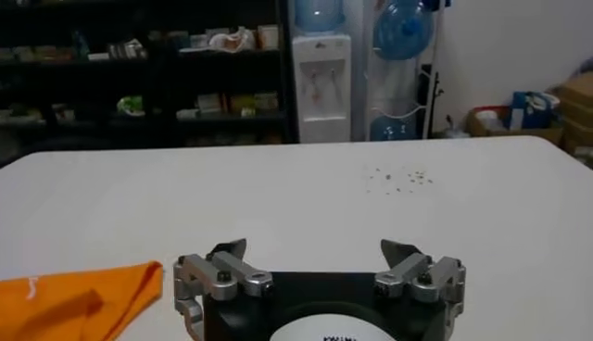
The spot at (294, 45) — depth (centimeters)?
The camera is 153.1 cm from the spot at (294, 45).
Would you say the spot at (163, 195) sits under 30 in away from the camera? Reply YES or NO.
YES
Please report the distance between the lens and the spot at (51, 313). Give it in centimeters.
That's 33.2 cm.
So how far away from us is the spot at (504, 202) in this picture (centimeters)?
Looks like 45.2 cm.
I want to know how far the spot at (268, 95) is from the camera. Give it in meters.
Its depth is about 1.923 m.
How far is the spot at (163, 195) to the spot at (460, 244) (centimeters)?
That's roughly 48.0 cm.
